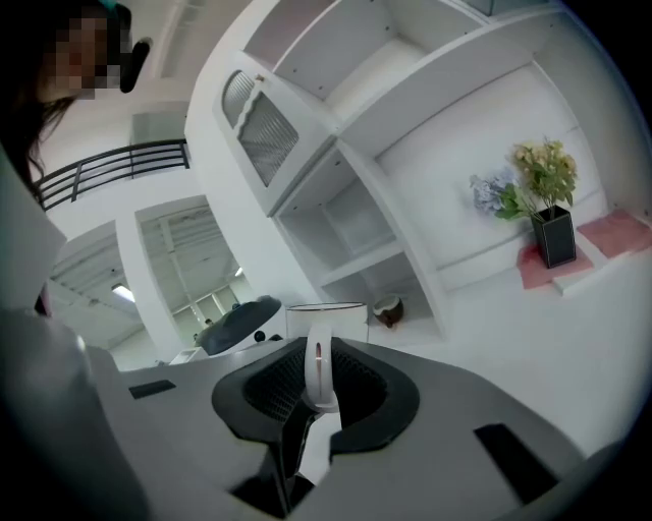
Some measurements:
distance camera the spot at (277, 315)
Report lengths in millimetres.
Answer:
759 mm
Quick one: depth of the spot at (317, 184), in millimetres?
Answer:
395 mm
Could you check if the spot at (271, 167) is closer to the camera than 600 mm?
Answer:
yes
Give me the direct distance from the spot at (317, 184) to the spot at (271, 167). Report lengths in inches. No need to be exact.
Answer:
5 in
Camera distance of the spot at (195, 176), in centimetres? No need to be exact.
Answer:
136 cm
